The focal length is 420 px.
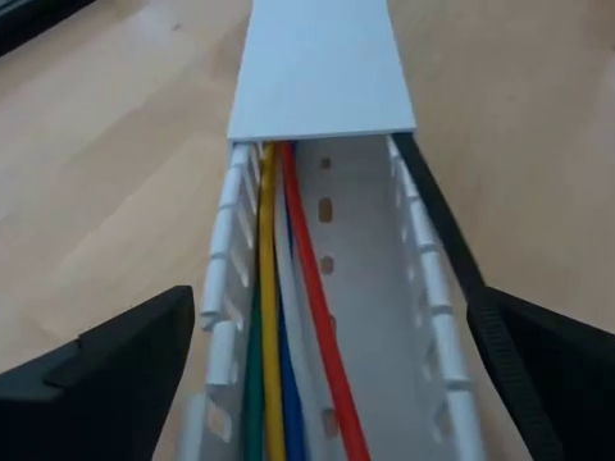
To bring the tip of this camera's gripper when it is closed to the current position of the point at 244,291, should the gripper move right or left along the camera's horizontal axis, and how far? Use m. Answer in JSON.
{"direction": "left", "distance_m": 0.025}

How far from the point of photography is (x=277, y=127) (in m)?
0.12

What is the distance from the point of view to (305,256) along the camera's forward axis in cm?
13.1

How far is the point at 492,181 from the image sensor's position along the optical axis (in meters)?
0.15

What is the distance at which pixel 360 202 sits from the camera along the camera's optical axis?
15.2cm

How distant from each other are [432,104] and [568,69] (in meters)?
0.07

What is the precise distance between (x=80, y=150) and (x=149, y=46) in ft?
0.30

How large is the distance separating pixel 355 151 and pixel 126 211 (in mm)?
94

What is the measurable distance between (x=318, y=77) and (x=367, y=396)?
3.81 inches

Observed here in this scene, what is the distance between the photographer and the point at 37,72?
233 mm

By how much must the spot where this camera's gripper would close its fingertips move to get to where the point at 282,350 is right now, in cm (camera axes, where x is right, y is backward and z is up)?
(-1.5, -0.8, -1.4)

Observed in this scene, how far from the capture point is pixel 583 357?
7.2 centimetres

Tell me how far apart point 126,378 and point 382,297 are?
0.258 ft

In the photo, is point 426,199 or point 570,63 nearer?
point 426,199

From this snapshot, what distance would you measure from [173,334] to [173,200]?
0.08m

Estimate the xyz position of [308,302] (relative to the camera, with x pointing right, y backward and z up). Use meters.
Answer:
(0.000, -0.125, -0.022)

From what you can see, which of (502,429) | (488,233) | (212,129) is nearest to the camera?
(502,429)

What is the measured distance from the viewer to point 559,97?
181 millimetres

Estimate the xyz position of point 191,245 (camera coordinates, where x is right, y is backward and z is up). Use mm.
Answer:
(-41, -147, -5)

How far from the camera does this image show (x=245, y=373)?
0.362 feet

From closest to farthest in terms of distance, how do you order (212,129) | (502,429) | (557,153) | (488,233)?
(502,429), (488,233), (557,153), (212,129)

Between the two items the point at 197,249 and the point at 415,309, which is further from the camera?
the point at 197,249

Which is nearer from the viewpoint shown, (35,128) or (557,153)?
(557,153)

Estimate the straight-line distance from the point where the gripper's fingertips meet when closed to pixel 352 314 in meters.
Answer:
0.02

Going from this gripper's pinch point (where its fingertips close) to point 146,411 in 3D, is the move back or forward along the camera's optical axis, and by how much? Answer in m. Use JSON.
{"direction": "back", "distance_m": 0.030}

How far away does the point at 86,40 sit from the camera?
0.25m

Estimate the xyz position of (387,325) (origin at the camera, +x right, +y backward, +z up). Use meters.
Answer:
(0.023, -0.122, -0.028)
